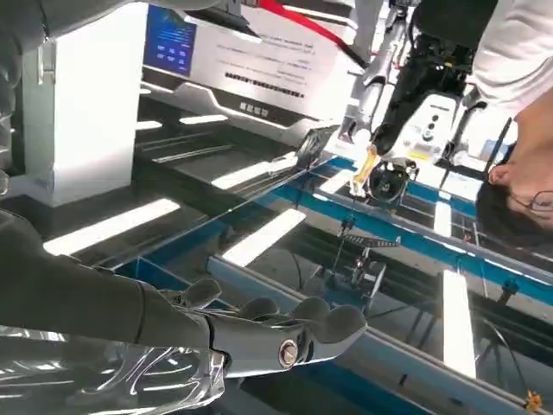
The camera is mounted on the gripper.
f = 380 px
[INFO] camera depth of the spot at pixel (275, 110): 24.7 ft
[INFO] distance between the spot at pixel (231, 275) and the spot at pixel (422, 373): 4.6 ft
[INFO] closest between the spot at pixel (231, 275) and the spot at pixel (378, 21): the spot at pixel (231, 275)
[INFO] farther from lens, the spot at pixel (230, 55) or the spot at pixel (54, 55): the spot at pixel (230, 55)
[INFO] straight-line distance the spot at pixel (230, 55) to the spot at pixel (378, 21): 16.3 ft
[INFO] how much farther the spot at pixel (42, 97) is than the spot at pixel (422, 373): 1.8 ft
